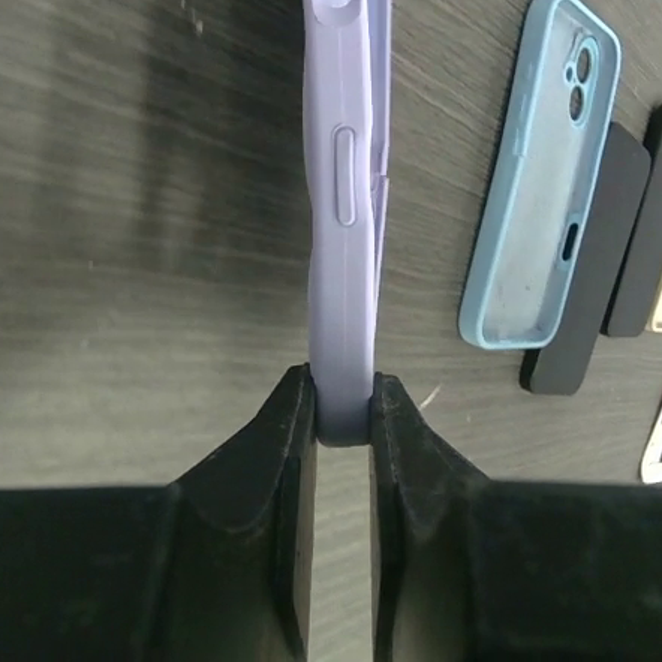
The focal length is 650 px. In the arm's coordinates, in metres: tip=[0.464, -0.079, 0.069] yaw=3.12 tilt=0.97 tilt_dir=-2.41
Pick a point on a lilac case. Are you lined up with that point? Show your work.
Lilac case: at (343, 26)
Spot straight below the gripper: (206, 335)
Gap right in the picture ≈ -0.008 m (measured in the arm's xy plane; from this camera angle, the point appears right of the landing spot)
Gap up in the picture ≈ 0.075 m
Picture right, in the arm's axes = (cos(yaw), sin(yaw)) = (cos(3.12), sin(3.12)) = (-1.000, 0.022)
Picture up, in the arm's axes = (-sin(yaw), cos(yaw)) = (-0.022, -1.000)
Move = gap right · picture right + gap up · picture up = -0.008 · (-1.000, 0.022) + 0.075 · (-0.022, -1.000) = (0.006, -0.075) m
Target = tip + move = (0.464, -0.079) + (0.006, -0.075) = (0.470, -0.154) m
Length of the move = √(0.006² + (-0.075)²) = 0.075 m
Lined up (within 0.02 m)? 0.075 ≥ 0.02, so no
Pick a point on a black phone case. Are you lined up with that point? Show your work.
Black phone case: at (554, 366)
Spot straight below the gripper: (206, 335)
Gap right in the picture ≈ 0.220 m
Gap up in the picture ≈ -0.069 m
Picture right, in the arm's axes = (cos(yaw), sin(yaw)) = (cos(3.12), sin(3.12)) = (-1.000, 0.022)
Picture up, in the arm's axes = (-sin(yaw), cos(yaw)) = (-0.022, -1.000)
Move = gap right · picture right + gap up · picture up = 0.220 · (-1.000, 0.022) + (-0.069) · (-0.022, -1.000) = (-0.218, 0.074) m
Target = tip + move = (0.464, -0.079) + (-0.218, 0.074) = (0.246, -0.005) m
Length of the move = √((-0.218)² + 0.074²) = 0.230 m
Lined up (within 0.02 m)? 0.230 ≥ 0.02, so no
